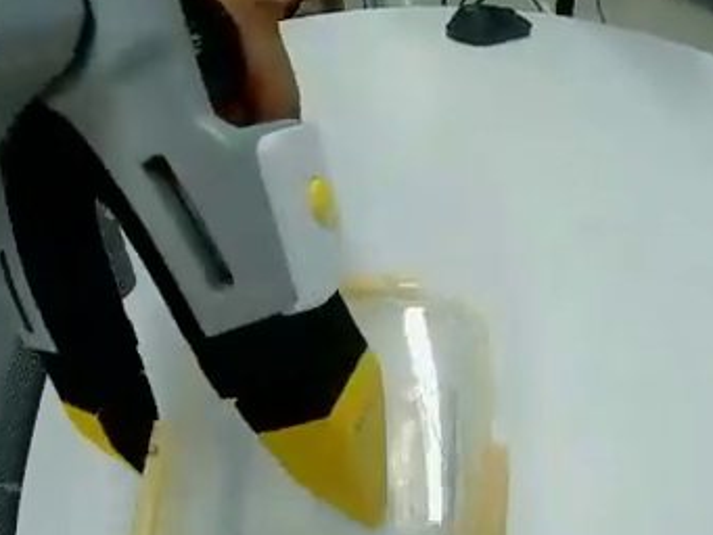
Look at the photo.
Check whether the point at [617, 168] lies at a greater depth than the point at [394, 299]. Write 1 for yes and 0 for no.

1

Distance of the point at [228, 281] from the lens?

Approx. 0.075 metres

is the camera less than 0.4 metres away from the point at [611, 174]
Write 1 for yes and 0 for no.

1

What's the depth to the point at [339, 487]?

Approx. 0.091 metres

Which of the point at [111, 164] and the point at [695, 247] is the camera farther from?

The point at [695, 247]

